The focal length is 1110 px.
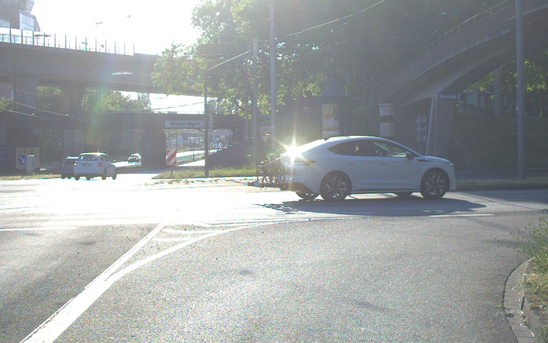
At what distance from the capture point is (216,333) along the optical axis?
350 inches

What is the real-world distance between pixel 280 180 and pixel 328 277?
14.3 metres

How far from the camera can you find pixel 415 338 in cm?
893

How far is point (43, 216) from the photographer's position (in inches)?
882

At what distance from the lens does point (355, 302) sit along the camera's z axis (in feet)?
35.0

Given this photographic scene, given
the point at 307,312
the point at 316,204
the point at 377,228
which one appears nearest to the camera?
the point at 307,312

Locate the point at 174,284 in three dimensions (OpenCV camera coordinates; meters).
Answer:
(-1.06, 1.20, 11.81)

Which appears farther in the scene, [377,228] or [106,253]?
[377,228]

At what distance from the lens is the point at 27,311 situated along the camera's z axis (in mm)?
10102

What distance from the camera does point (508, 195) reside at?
29.4 m

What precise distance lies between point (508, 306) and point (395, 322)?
1509 mm

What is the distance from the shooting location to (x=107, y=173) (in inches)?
2330

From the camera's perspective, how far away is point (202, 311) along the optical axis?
10.1 m

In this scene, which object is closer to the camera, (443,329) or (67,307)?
(443,329)

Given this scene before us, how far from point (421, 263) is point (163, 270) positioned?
11.0 ft

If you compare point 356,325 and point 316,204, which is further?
point 316,204

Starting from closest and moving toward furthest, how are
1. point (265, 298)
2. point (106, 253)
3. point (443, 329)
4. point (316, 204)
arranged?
point (443, 329), point (265, 298), point (106, 253), point (316, 204)

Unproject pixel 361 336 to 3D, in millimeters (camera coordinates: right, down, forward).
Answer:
(703, 1308, 8895)

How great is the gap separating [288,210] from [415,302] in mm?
13561

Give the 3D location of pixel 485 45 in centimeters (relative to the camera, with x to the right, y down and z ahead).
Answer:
(1078, -637, 5649)

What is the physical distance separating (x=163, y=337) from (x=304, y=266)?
17.1 ft

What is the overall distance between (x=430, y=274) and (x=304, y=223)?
743 centimetres

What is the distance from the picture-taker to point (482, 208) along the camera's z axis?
24464 mm
